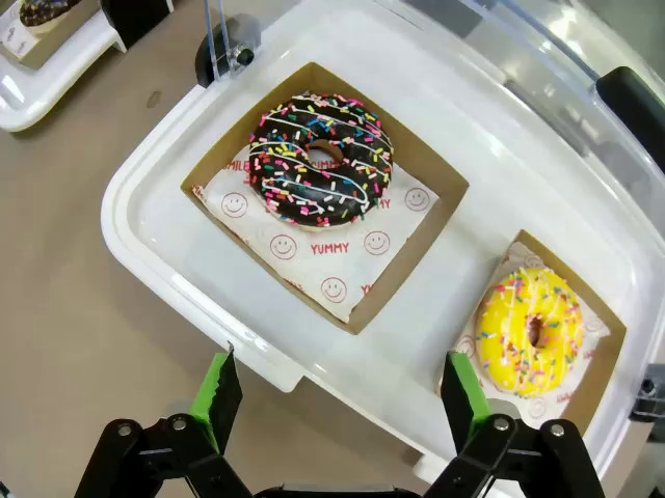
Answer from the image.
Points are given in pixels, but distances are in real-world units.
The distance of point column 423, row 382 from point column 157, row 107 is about 28.7 centimeters.
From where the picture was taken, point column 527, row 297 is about 22.8 centimeters away.
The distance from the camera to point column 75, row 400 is 21.7 centimeters.
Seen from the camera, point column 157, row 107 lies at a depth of 25.9 centimeters.
